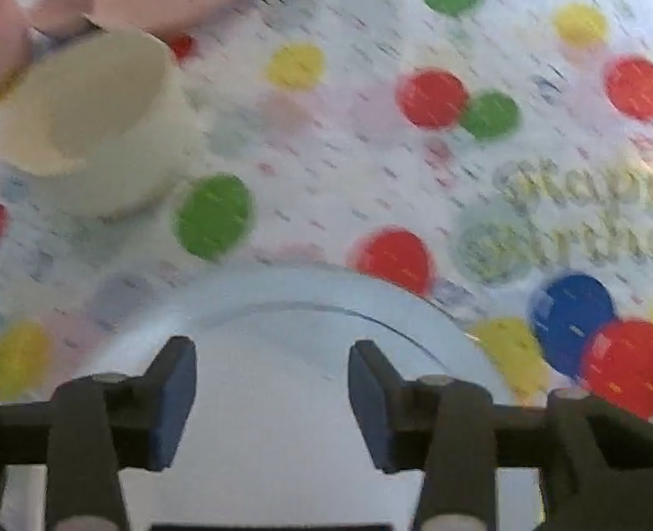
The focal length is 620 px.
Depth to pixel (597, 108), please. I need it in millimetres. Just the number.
333
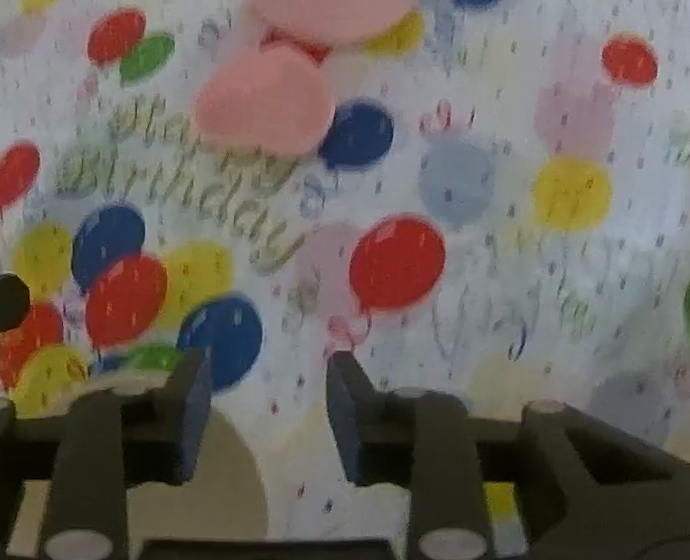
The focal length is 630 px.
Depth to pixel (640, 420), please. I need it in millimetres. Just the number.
262
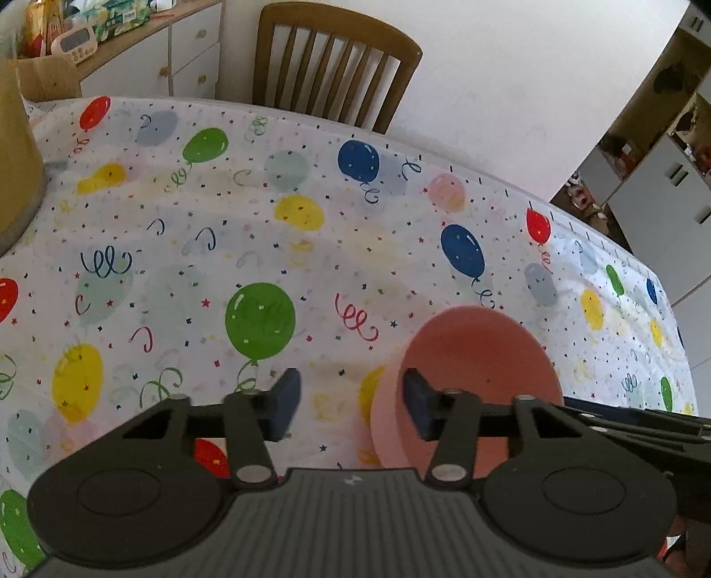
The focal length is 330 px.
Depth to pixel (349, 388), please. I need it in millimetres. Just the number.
193
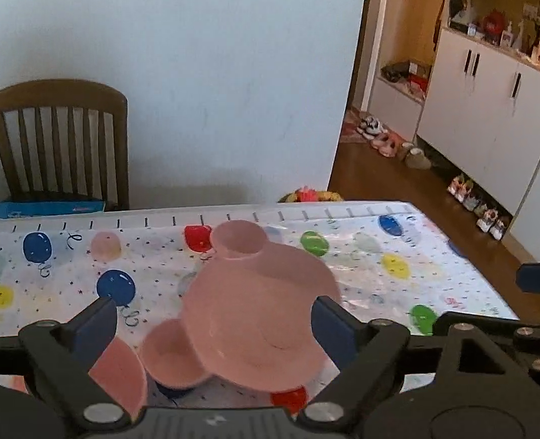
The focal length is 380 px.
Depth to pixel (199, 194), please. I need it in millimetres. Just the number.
1308
